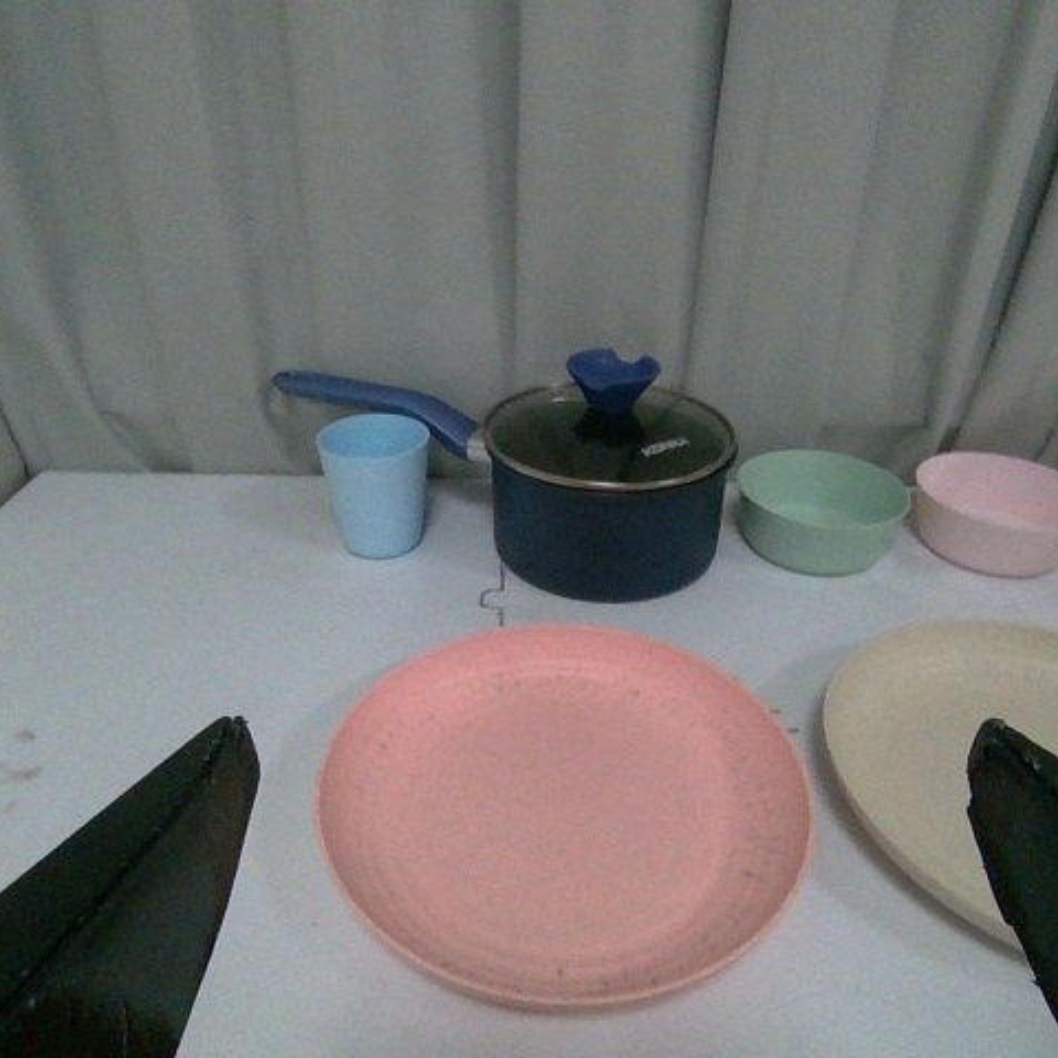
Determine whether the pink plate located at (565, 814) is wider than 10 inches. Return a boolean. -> False
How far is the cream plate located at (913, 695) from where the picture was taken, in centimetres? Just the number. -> 48.0
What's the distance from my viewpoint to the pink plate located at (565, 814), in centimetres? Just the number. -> 42.4
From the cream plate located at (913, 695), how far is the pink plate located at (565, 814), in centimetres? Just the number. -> 20.7
